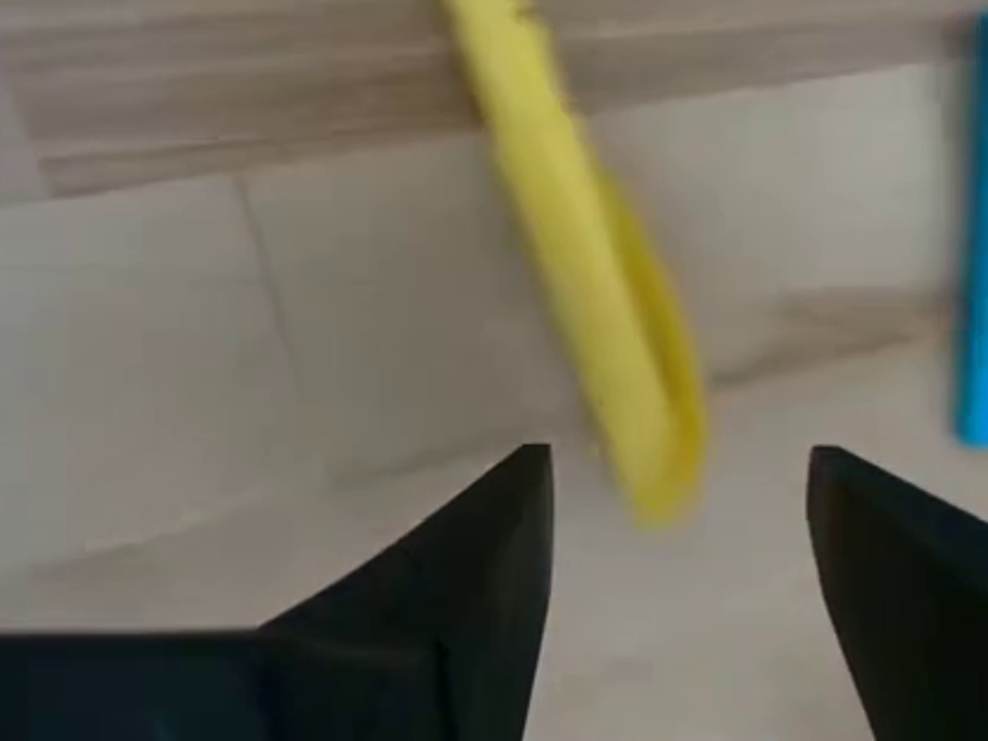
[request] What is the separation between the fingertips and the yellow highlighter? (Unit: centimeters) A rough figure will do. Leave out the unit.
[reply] 3
